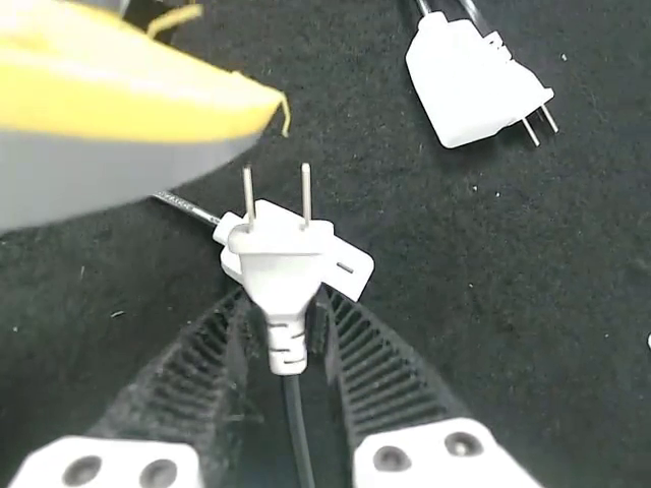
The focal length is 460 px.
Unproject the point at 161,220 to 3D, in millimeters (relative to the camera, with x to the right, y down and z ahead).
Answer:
(-59, -6, 171)

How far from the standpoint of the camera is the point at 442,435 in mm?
77

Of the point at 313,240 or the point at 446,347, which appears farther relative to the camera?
the point at 446,347

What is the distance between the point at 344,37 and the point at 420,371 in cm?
15.6

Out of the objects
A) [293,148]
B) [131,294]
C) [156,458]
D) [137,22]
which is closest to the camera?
[156,458]

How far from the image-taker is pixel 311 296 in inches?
4.61

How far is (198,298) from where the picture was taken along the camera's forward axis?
16.7 centimetres

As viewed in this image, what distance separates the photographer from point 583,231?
0.642ft

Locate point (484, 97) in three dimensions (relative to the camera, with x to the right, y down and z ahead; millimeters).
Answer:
(63, -54, 178)

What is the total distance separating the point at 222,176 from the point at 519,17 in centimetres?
15.8

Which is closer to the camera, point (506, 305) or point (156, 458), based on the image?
point (156, 458)

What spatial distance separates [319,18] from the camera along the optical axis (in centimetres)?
20.0

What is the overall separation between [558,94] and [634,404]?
0.135m

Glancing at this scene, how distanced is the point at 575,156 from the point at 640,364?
0.090 metres

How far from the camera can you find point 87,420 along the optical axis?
0.153 metres

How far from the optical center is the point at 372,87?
196 mm

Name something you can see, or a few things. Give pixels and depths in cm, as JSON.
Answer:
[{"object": "white two-prong plug", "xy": [277, 255], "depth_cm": 11.2}]

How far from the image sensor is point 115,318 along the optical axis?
0.531ft
